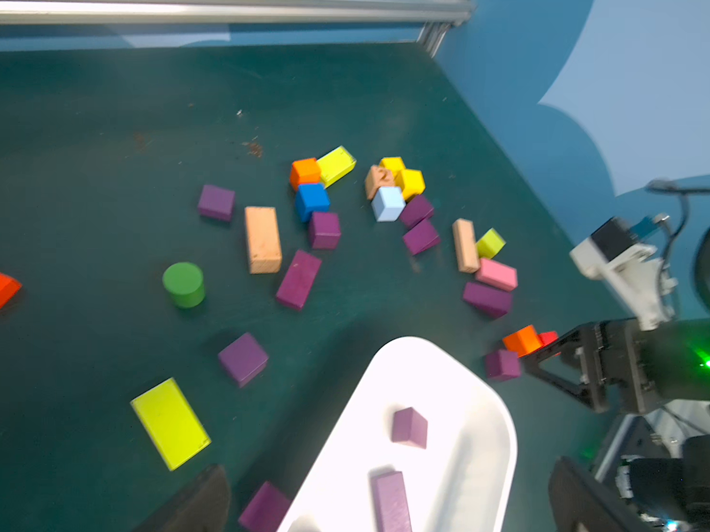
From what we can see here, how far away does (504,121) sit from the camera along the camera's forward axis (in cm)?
60.9

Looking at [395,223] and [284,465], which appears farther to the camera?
[395,223]

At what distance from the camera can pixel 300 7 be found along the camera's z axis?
464mm

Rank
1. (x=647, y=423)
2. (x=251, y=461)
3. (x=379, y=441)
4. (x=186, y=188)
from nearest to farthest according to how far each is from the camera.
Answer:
(x=251, y=461)
(x=379, y=441)
(x=186, y=188)
(x=647, y=423)

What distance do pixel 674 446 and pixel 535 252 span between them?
0.334m

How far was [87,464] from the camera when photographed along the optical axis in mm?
249

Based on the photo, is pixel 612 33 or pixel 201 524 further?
pixel 612 33

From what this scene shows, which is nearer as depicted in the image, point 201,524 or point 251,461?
point 201,524

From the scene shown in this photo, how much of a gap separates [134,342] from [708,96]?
71.5 cm

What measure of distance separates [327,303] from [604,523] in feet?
1.010

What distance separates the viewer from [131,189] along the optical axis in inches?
13.67

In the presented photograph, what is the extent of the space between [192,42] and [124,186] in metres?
0.226

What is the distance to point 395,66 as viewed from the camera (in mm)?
600

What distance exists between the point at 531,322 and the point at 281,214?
37.1cm

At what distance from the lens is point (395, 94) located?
22.18 inches

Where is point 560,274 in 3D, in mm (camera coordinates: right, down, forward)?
(349, 14, 511)

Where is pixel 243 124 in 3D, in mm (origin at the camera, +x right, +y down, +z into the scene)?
(-135, -164, 428)

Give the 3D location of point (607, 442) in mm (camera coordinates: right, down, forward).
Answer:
(346, 224, 394)

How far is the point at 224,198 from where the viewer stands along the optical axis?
356 mm

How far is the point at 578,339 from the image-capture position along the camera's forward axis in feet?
0.814

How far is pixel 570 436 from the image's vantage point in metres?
0.383

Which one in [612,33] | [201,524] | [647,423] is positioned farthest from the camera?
[612,33]

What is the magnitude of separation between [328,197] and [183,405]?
0.260 meters
